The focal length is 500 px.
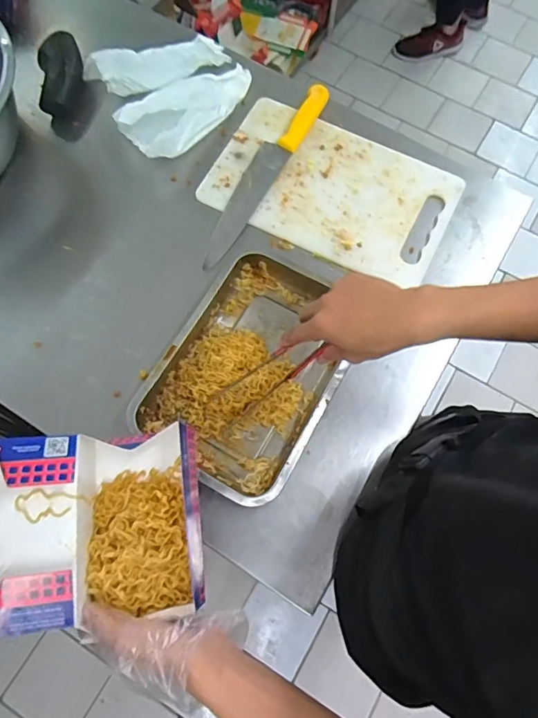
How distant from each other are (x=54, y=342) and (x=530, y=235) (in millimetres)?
1700

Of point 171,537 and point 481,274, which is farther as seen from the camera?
point 481,274

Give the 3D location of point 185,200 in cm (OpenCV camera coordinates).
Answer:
(-13.1, -24.8, 78.0)

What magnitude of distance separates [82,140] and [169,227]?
0.247 m

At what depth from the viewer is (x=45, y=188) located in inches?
31.61

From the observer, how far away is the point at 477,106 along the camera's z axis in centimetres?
203.0

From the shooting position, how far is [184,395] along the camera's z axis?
662 mm

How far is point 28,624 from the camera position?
441mm

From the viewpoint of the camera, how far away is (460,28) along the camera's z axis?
6.859ft

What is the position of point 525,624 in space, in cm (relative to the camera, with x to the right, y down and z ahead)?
(13.6, 14.1, 26.4)

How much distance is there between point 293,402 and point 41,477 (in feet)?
1.038

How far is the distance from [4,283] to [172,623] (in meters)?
0.551

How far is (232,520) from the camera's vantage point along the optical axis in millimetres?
615

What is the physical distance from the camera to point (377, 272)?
0.735 m

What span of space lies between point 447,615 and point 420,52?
2337 millimetres

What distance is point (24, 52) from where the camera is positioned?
0.895m

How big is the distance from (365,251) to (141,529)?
495 mm

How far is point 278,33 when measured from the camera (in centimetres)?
185.1

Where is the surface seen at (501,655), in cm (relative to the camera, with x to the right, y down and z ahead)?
(13.0, 16.6, 27.7)

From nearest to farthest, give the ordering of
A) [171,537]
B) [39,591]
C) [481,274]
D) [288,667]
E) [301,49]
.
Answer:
[39,591]
[171,537]
[481,274]
[288,667]
[301,49]

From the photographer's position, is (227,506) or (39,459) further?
(227,506)

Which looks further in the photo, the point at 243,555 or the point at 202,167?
the point at 202,167

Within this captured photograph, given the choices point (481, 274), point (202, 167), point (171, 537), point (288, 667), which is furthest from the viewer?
point (288, 667)
